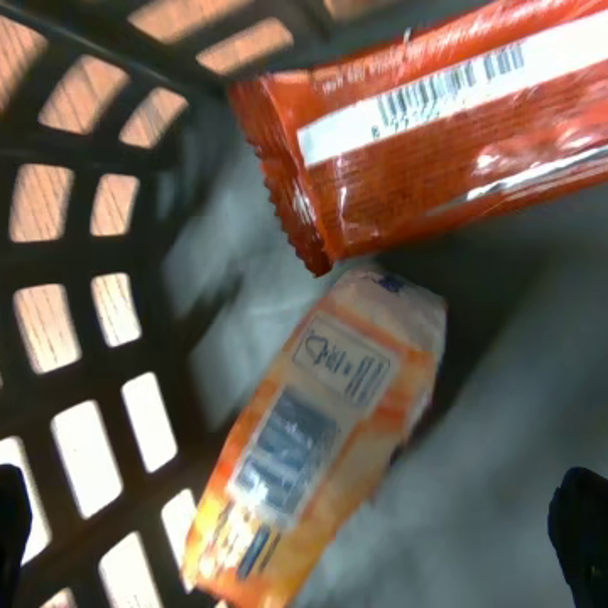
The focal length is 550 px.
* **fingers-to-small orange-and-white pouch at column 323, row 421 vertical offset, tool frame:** up: 4 millimetres
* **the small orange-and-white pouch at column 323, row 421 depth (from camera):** 108 millimetres
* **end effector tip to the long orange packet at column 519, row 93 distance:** 92 millimetres
